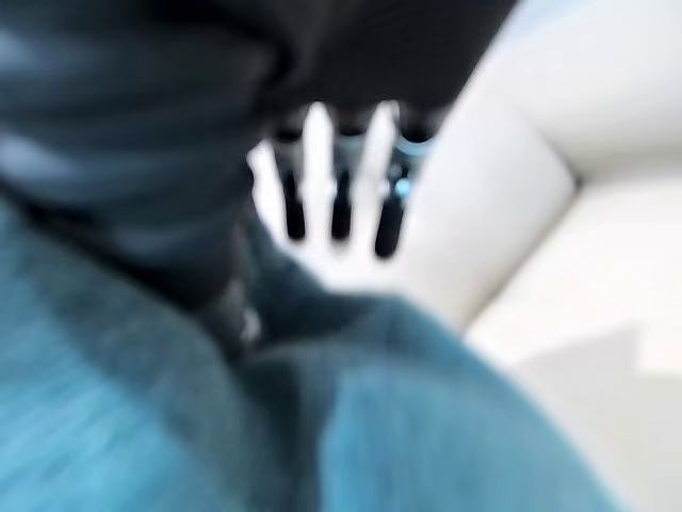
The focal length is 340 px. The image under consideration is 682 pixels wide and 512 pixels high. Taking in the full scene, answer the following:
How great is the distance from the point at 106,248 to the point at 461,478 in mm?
83

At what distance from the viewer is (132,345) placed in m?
0.067

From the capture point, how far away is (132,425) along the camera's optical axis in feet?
0.199

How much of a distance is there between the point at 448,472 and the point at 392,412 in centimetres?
1.4

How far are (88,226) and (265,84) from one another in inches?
1.67

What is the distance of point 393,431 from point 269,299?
59 mm

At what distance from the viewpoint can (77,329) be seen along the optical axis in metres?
0.065

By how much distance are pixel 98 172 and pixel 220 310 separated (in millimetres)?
47

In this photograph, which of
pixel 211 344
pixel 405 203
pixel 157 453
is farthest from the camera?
pixel 405 203

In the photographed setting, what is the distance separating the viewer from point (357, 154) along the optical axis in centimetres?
11.4

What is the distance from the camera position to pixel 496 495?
65 millimetres

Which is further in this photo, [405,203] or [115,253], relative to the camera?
[405,203]

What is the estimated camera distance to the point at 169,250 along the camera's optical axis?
70 mm

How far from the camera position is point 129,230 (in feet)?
0.213

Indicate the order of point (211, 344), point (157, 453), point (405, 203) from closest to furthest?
point (157, 453)
point (211, 344)
point (405, 203)

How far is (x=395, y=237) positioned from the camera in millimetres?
136

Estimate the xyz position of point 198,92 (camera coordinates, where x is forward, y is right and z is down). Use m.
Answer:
(0.049, -0.018, -0.026)

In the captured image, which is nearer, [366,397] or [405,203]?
[366,397]

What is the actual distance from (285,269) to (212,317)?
3.5 cm

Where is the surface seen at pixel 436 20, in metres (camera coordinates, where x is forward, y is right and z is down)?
(0.058, 0.019, -0.043)

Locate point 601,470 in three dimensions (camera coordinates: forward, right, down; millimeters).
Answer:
(240, 199, 143)

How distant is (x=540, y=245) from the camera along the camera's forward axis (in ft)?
1.494

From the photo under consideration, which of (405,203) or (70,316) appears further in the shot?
(405,203)
